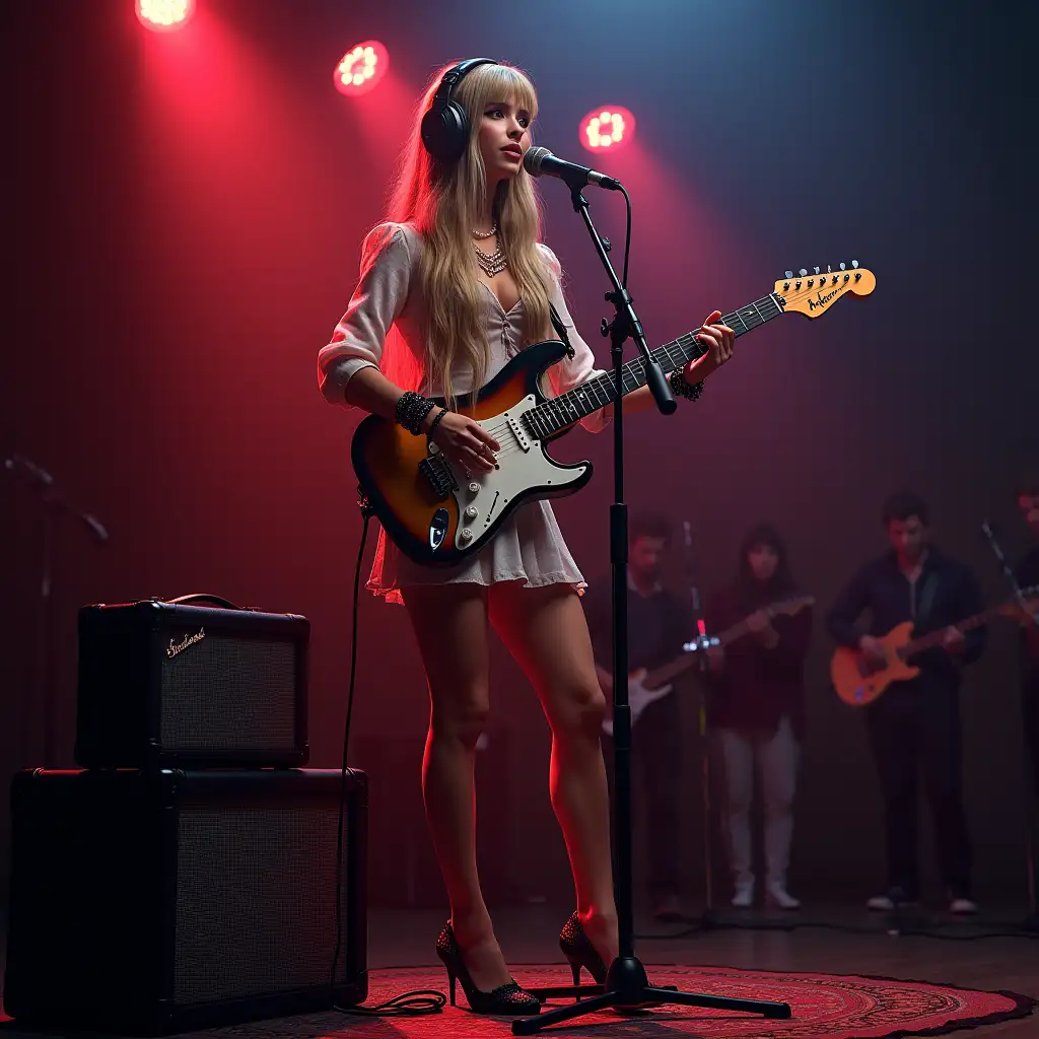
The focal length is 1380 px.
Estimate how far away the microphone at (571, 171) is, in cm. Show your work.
Opposite edges: (528, 149), (620, 189)
True size across the view ≈ 18.1 cm
Size in pixels = √((620 − 528)² + (189 − 149)²) = 100 px
Distance from the camera = focal length × true size ÷ size in pixels = 1380 × 18.1 ÷ 100 = 249.8 cm
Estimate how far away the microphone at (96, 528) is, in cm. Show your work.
Opposite edges: (84, 512), (107, 543)
True size across the view ≈ 14.7 cm
Size in pixels = √((107 − 84)² + (543 − 512)²) = 39 px
Distance from the camera = focal length × true size ÷ size in pixels = 1380 × 14.7 ÷ 39 = 520.2 cm
